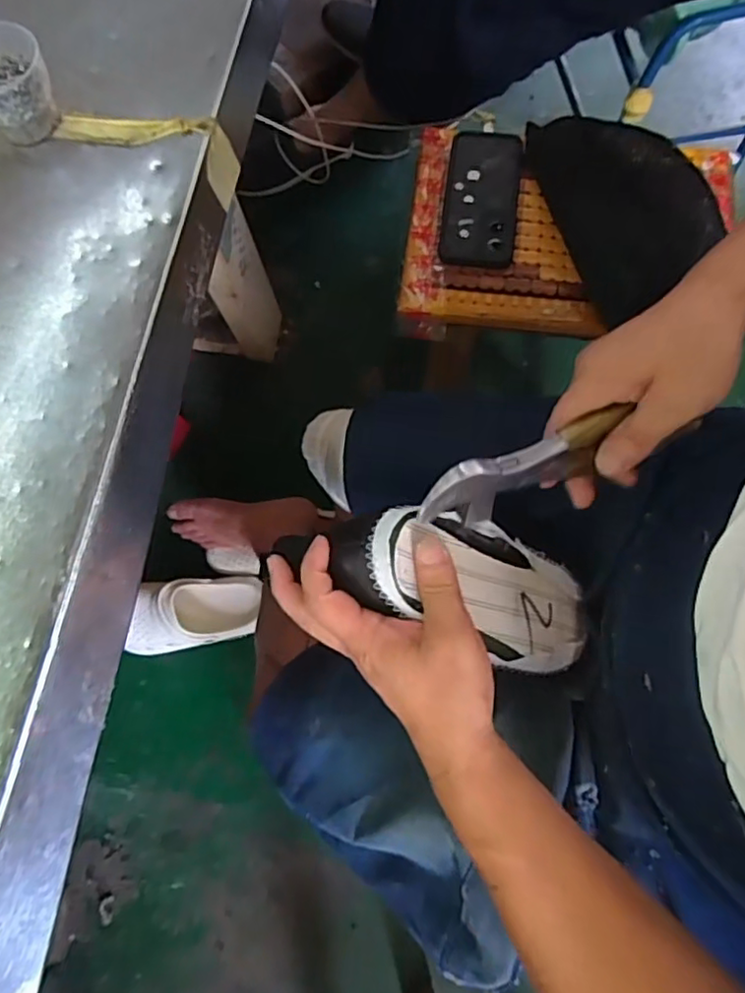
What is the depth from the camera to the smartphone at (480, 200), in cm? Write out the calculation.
Edge pixels: (488, 131), (473, 267)
True size across the line of sight ≈ 15.3 cm
Size in the image = √((488 - 473)² + (267 - 131)²) = 137 px
Focal length ≈ 610 px
Depth = focal length · true size / size in the image = 610 · 15.3 / 137 = 68.1 cm
